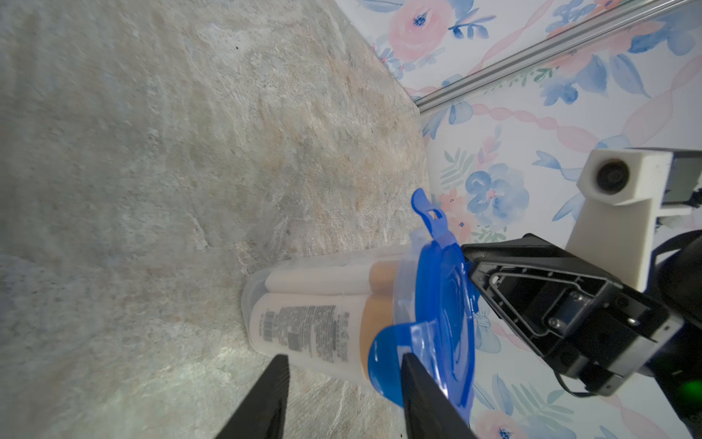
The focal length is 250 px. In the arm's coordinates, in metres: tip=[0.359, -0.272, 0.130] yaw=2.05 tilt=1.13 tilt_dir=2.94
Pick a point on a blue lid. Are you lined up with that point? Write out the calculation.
Blue lid: at (440, 339)
Spot straight below the gripper: (204, 340)
Gap right in the image ≈ 0.025 m
Gap up in the image ≈ 0.007 m
Image right, in the arm's axes = (cos(yaw), sin(yaw)) = (cos(2.05), sin(2.05)) = (-0.461, 0.887)
Image up, in the arm's axes = (-sin(yaw), cos(yaw)) = (-0.887, -0.461)
Move = gap right × image right + gap up × image up = 0.025 × (-0.461, 0.887) + 0.007 × (-0.887, -0.461) = (-0.018, 0.019) m
Target = tip + move = (0.359, -0.272) + (-0.018, 0.019) = (0.341, -0.253) m
Length of the move = √((-0.018)² + 0.019²) = 0.026 m
Lined up (within 0.02 m)? 0.026 ≥ 0.02, so no
